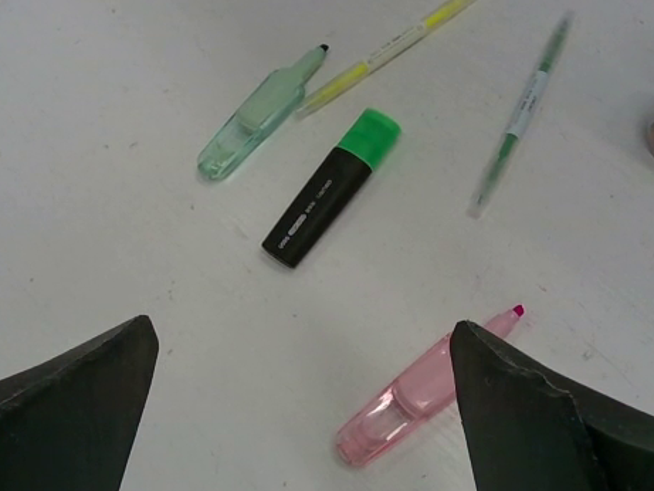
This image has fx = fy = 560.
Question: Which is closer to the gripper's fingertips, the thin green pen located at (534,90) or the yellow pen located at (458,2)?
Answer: The thin green pen.

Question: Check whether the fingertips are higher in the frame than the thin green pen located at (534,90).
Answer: No.

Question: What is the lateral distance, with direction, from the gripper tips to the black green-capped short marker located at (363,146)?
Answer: Right: 27 mm.

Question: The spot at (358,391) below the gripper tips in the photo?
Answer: Yes.

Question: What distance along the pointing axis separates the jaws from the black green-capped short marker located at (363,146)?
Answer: Approximately 177 mm.

